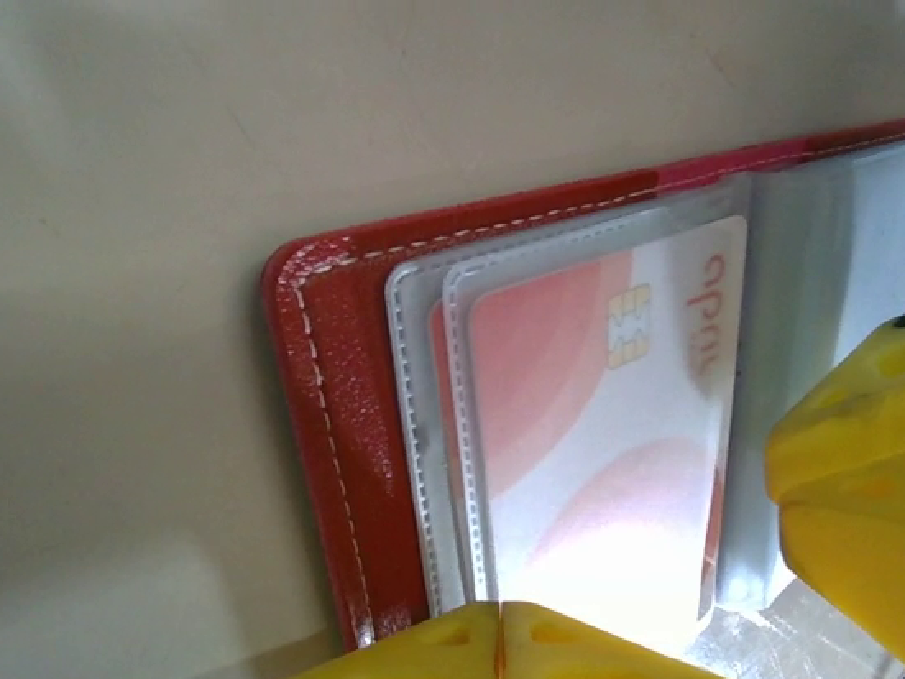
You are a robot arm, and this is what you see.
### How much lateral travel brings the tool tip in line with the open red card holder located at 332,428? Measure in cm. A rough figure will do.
left: 2 cm

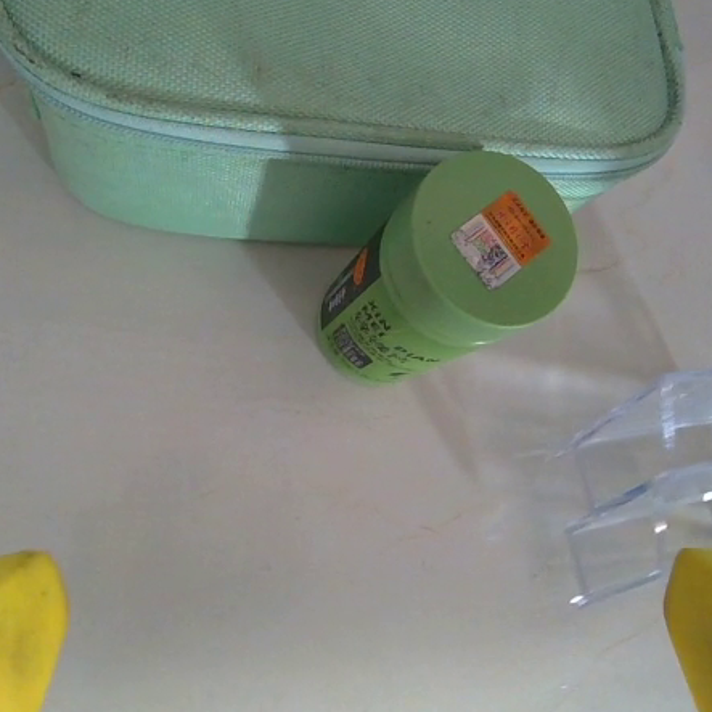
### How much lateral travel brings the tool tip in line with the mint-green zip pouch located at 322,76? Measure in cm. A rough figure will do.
left: 1 cm

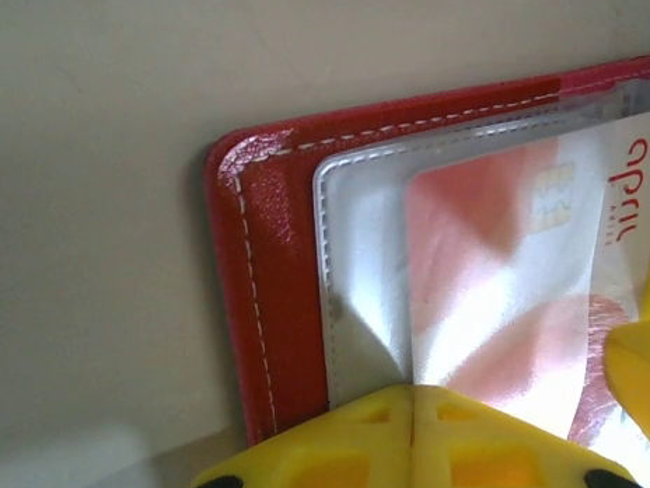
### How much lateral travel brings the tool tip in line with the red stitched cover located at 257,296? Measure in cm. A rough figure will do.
left: 2 cm

